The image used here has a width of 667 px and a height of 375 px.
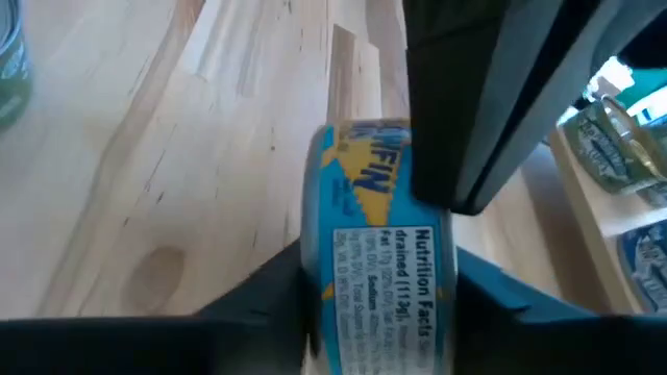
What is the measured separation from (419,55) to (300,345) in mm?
75

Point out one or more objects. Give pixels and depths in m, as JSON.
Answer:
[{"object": "blue-labelled tin", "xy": [380, 209], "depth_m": 0.074}]

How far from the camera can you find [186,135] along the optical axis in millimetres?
157

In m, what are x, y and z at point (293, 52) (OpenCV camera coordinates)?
(-0.032, -0.092, 0.226)

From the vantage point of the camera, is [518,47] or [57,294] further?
[57,294]

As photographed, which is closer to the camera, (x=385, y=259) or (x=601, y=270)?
(x=385, y=259)

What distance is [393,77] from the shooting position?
0.915 ft

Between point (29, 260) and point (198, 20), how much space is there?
0.150 meters

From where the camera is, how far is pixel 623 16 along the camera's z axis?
0.067m

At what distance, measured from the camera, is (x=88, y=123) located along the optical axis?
0.137 m

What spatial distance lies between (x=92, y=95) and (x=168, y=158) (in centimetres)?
4.1

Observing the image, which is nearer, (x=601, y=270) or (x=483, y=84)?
(x=483, y=84)

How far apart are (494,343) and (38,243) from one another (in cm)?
13.9

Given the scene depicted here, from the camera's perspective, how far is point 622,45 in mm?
70

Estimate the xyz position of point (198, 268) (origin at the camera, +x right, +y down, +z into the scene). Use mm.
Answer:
(-57, 31, 134)

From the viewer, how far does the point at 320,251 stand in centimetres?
7.5

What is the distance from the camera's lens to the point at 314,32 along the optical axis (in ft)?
0.819

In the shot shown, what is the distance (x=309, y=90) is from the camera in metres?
0.217
